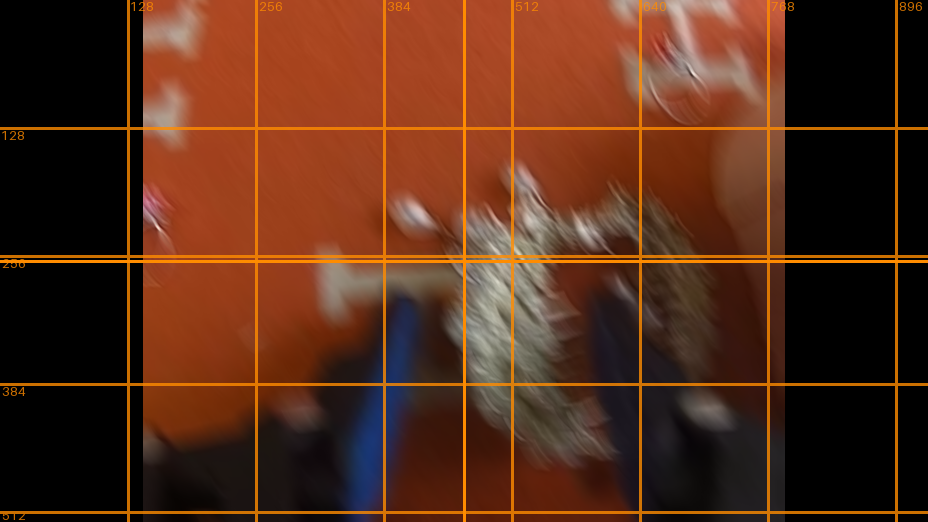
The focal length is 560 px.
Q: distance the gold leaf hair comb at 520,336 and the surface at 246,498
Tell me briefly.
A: About 76 mm apart.
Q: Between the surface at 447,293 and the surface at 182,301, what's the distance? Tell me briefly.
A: About 66 mm.
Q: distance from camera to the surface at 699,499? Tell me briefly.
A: About 68 mm from the camera.
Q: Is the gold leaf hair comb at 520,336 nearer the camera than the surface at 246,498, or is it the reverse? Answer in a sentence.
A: That's the surface at 246,498.
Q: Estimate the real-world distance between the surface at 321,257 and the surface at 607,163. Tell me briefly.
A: Looks like 75 mm.
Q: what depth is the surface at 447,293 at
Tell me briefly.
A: About 130 mm.
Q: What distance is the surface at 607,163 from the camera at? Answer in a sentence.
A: I'd say 138 mm.
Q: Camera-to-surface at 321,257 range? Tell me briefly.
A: Looks like 129 mm.
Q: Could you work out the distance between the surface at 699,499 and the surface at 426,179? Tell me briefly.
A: About 95 mm apart.
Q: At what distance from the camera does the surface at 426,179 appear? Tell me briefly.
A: 134 mm from the camera.
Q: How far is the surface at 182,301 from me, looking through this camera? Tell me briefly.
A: Maybe 124 mm.
